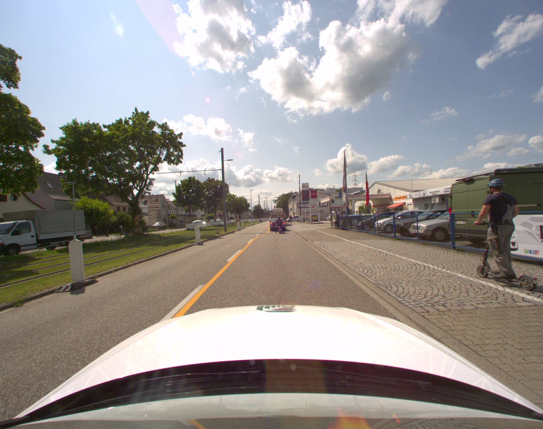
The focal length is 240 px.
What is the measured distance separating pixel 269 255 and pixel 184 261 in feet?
10.4

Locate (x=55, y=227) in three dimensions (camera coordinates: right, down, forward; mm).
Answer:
(-14744, 872, 16305)

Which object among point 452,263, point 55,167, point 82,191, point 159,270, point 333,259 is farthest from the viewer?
point 82,191

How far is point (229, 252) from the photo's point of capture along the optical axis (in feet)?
34.8

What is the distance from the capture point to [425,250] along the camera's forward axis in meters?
8.37

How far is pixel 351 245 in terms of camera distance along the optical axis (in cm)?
1080

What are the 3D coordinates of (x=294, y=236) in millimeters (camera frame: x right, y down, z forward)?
(1857, 1716, 18469)

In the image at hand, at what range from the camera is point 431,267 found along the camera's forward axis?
235 inches

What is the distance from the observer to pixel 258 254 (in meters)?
9.80

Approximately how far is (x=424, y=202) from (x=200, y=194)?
34.0 meters

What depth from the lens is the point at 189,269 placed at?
23.8 ft

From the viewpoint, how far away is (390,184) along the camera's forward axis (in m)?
46.1

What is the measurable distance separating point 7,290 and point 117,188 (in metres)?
22.3

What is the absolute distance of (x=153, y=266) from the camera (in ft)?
27.1

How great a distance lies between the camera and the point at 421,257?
23.9ft

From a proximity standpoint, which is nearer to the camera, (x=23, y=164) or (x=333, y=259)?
(x=333, y=259)

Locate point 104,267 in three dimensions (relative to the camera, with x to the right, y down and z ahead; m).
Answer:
(-5.73, 1.81, 8.16)

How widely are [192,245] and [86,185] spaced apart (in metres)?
15.5

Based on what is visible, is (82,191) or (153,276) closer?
(153,276)

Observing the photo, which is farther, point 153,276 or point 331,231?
point 331,231

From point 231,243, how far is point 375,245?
8196 mm

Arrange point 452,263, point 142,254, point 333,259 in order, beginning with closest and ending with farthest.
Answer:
1. point 452,263
2. point 333,259
3. point 142,254

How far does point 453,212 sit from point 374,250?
3649 millimetres
